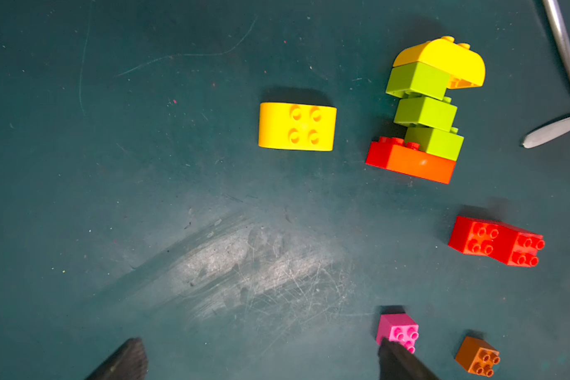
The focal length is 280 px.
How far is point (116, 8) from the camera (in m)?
0.188
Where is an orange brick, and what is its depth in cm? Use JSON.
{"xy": [477, 358], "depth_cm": 31.9}
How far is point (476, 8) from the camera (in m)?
0.243
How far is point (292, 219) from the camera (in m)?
0.251
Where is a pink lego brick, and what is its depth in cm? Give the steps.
Location: (397, 325)
Endpoints: (379, 326), (418, 335)
Apparent size = √((418 − 379)² + (335 − 326)²) = 40 px
True size ≈ 4.0 cm
Distance = focal length × true size ÷ apparent size = 280 × 4.0 ÷ 40 = 28.0 cm
